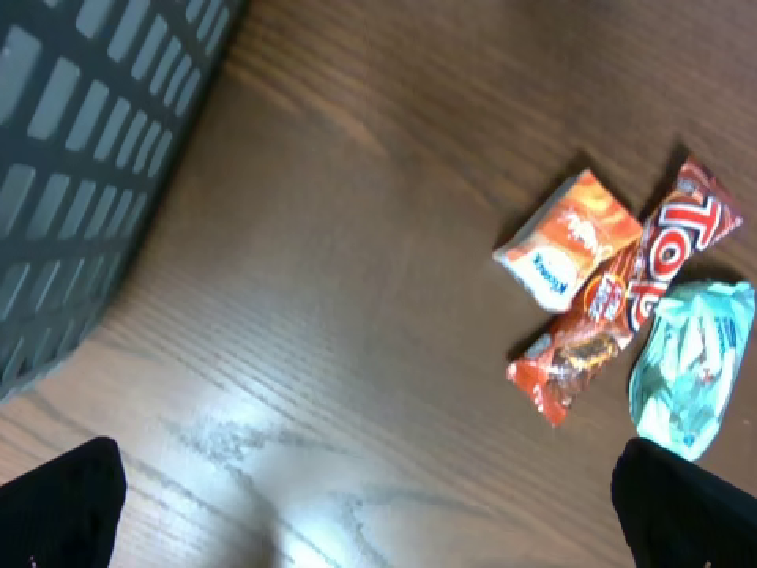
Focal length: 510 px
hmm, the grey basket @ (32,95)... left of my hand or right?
Left.
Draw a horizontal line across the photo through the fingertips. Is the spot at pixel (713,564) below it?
Yes.
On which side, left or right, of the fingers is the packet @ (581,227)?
Right.
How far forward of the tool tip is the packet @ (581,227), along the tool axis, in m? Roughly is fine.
~0.21 meters.
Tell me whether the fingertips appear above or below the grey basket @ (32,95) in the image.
Below.
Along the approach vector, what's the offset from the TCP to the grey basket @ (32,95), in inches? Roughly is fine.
~4 inches.
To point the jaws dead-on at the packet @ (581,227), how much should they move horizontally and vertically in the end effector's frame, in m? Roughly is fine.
Right by 0.13 meters / down by 0.03 meters.
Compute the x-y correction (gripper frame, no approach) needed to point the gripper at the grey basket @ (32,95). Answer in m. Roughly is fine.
Left by 0.10 meters / up by 0.06 meters.
